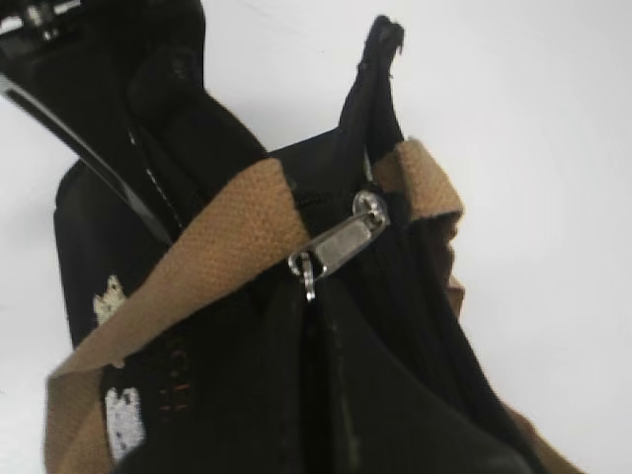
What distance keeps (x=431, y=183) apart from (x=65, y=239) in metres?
0.20

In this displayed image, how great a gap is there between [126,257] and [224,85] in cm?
17.6

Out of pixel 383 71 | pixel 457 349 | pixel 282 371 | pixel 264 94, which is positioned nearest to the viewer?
pixel 282 371

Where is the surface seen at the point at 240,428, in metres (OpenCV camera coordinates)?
(-0.010, 0.028, 0.064)

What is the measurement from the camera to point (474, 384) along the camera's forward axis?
0.392ft

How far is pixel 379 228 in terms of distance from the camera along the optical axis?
4.75 inches

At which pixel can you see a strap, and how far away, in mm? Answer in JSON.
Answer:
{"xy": [218, 238], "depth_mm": 121}

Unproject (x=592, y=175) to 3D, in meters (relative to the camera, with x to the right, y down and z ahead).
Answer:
(0.229, -0.037, 0.409)

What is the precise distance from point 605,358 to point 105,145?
370 mm

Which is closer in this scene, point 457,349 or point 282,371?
point 282,371

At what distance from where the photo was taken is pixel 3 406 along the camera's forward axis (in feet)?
0.80

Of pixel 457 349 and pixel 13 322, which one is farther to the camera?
pixel 13 322

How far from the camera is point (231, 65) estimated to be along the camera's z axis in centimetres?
33.3

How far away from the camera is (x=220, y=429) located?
6.4 centimetres

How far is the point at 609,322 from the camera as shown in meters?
0.37

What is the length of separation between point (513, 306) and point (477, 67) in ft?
0.65

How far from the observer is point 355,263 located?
123 mm

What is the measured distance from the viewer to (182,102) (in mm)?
136
